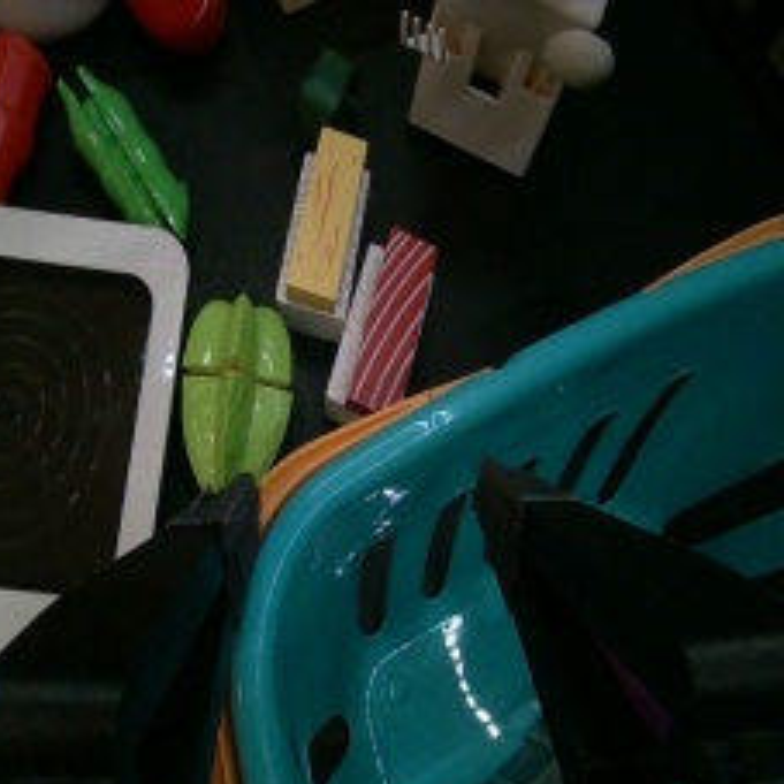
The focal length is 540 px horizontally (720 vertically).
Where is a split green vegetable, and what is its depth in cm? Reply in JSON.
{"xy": [236, 388], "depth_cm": 28.6}
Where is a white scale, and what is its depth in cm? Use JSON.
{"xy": [32, 416], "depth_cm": 28.2}
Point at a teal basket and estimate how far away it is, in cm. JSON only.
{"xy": [454, 678], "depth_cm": 28.3}
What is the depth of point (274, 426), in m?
0.294
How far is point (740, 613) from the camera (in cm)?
7.5
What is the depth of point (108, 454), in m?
0.283
